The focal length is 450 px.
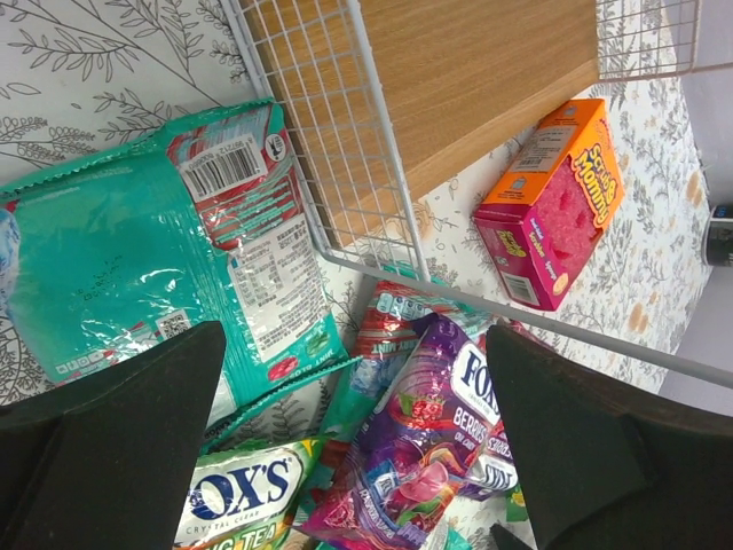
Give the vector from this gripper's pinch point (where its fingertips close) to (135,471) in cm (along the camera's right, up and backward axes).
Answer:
(-4.4, -2.2, 5.8)

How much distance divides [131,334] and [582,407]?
162 mm

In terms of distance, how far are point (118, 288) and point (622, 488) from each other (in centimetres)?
16.9

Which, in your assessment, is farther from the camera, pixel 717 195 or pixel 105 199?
pixel 717 195

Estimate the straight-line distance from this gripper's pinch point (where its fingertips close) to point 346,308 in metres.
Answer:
0.127

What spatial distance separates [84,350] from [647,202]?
1.938ft

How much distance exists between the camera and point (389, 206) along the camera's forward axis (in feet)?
0.860

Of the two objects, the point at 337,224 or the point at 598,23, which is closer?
the point at 337,224

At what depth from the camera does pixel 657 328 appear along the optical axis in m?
0.665

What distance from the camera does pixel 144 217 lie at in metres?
0.170

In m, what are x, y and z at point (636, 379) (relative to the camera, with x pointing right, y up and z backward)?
(0.412, -0.149, -0.657)

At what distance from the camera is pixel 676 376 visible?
2.521 ft

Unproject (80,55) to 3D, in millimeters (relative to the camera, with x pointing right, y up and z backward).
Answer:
(-104, 84, -167)

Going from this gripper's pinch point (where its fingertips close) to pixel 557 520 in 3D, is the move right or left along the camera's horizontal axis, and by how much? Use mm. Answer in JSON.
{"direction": "right", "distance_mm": 45}

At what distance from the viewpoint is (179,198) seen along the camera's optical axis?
17.6cm

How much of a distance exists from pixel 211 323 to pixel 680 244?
723 millimetres

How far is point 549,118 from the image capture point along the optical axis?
35.2 centimetres

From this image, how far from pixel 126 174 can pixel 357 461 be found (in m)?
0.192

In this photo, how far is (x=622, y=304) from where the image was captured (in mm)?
554

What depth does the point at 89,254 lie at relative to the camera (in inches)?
6.39

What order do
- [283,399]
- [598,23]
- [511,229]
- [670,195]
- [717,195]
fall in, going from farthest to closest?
[717,195]
[670,195]
[598,23]
[511,229]
[283,399]

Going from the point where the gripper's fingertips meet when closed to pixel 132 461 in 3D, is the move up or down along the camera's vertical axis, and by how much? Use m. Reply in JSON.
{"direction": "down", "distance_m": 0.019}

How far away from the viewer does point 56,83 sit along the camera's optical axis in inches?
6.46

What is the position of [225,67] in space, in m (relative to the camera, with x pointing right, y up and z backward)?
(-0.059, 0.095, -0.199)

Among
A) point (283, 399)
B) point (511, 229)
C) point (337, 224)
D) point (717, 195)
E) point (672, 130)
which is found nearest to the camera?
point (337, 224)

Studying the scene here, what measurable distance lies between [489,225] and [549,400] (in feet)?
0.769

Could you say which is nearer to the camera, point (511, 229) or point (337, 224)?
point (337, 224)
